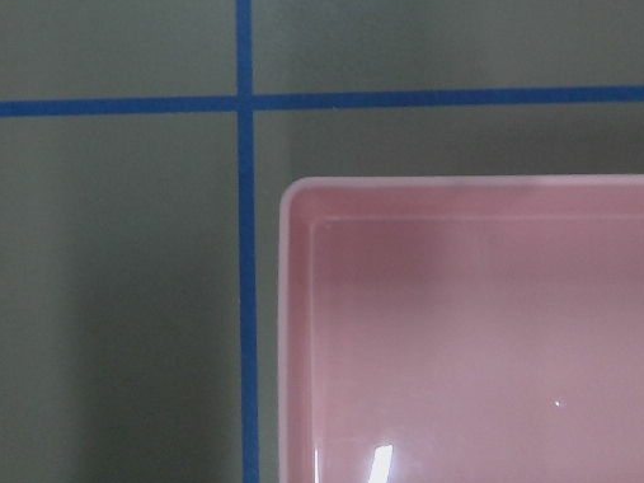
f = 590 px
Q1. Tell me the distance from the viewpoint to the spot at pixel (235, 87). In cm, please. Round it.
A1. 37

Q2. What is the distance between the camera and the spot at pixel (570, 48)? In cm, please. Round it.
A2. 37

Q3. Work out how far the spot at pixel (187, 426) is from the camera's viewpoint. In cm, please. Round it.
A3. 37

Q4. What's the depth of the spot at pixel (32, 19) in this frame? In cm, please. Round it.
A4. 38

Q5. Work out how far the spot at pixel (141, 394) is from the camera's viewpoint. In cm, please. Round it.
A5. 37

